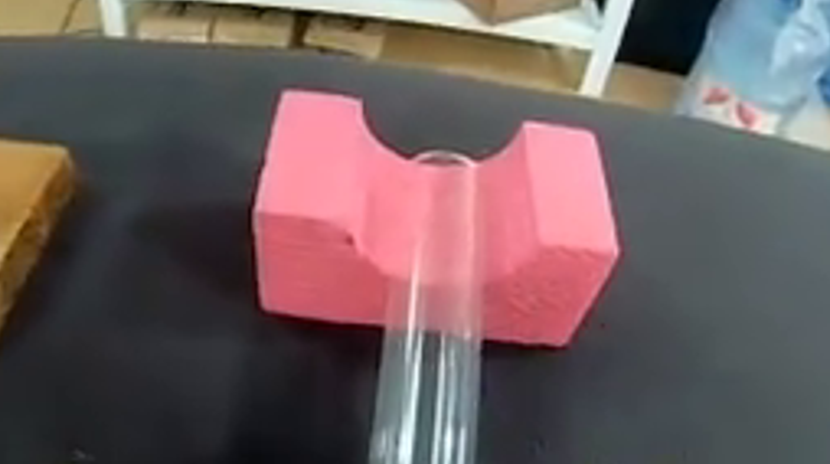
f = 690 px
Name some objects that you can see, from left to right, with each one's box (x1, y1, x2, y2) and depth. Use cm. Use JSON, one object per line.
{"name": "cardboard box", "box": [134, 0, 212, 42], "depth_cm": 152.2}
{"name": "cardboard box", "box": [209, 7, 294, 49], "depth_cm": 152.5}
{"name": "pink foam block", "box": [255, 91, 618, 346], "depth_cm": 15.0}
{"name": "cardboard box", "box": [301, 16, 386, 59], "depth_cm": 150.0}

